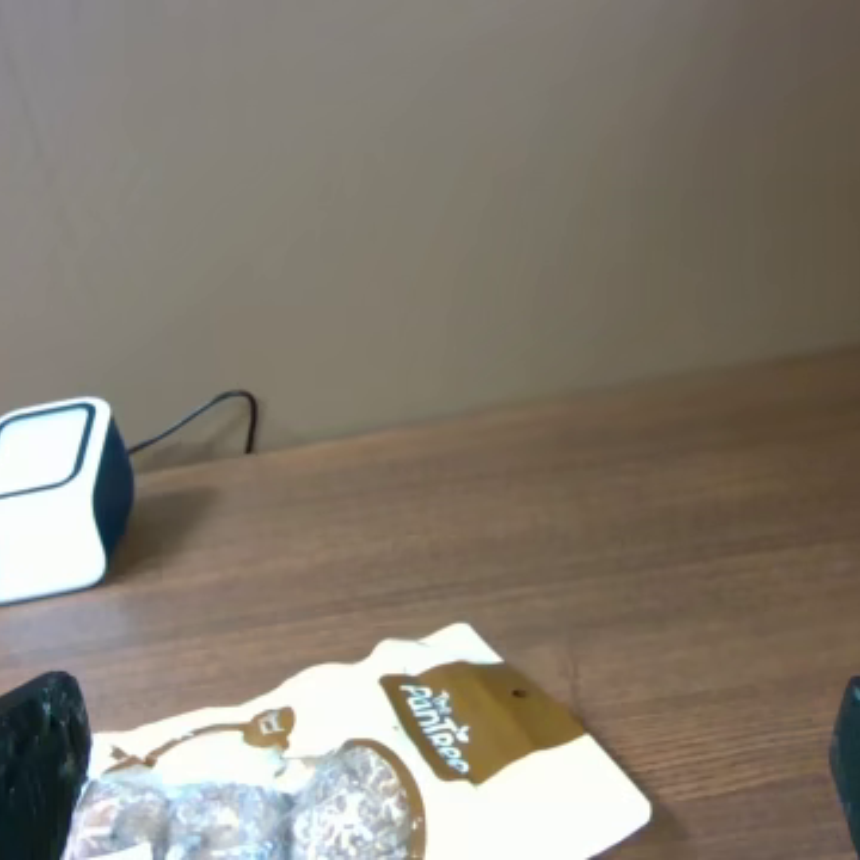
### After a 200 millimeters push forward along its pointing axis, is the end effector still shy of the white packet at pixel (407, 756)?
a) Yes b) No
b

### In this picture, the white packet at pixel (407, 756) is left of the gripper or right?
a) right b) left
b

